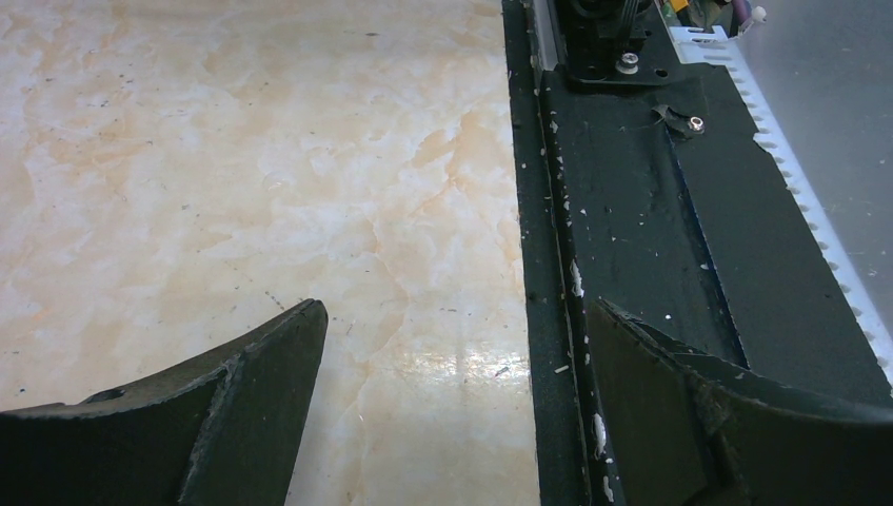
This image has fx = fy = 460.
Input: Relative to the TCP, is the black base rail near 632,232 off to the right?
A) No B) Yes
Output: B
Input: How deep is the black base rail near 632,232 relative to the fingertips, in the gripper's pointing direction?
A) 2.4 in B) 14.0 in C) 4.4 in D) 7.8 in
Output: A
